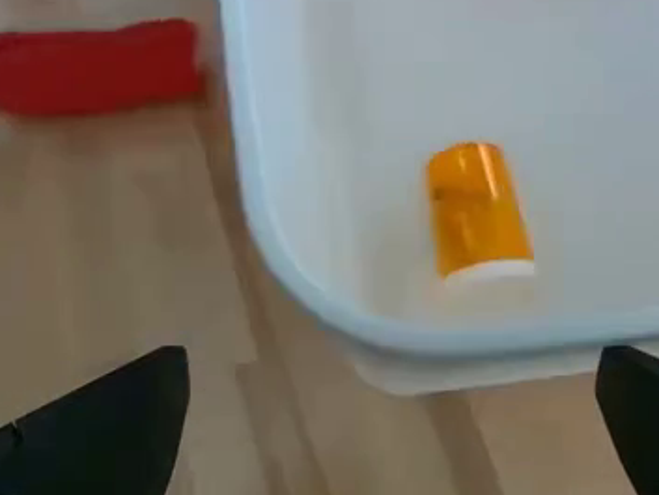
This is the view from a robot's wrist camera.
required jaw opening for the orange bottle @ (476, 213): 4.1 centimeters
est. length of the orange bottle @ (476, 213): 6.3 centimeters
